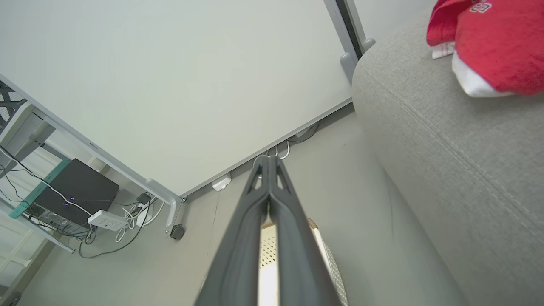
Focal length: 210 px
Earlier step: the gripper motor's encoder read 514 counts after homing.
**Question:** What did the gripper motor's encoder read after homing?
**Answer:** 514 counts

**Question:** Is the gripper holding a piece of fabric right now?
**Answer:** No, it isn't.

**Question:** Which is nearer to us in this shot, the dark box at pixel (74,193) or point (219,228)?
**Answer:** point (219,228)

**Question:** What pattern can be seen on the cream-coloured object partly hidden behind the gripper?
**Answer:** Rows of small holes or dots

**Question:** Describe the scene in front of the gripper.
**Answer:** The camera looks down at a tilted angle over a grey floor, with dark gripper fingers in the middle and a pale perforated object behind them. A large white board in a grey frame stands across the back, with cables, a power strip and a dark box on the left. On the right is a grey upholstered seat with red and white fabric on top.

